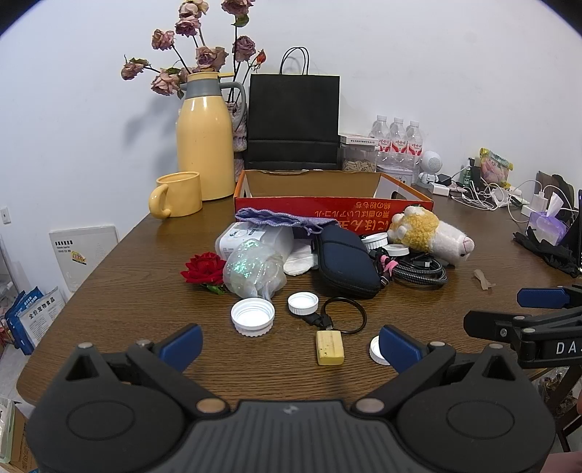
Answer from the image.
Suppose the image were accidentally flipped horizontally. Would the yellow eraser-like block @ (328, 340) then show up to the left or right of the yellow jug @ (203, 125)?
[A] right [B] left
[B] left
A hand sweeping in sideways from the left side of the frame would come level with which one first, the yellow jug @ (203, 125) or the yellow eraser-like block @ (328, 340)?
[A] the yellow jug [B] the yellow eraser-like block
[A] the yellow jug
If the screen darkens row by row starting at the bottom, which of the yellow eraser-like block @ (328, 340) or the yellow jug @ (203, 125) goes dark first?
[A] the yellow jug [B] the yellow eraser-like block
[B] the yellow eraser-like block
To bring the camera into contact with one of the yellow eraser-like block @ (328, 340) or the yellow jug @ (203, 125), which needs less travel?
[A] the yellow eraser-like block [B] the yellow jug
[A] the yellow eraser-like block
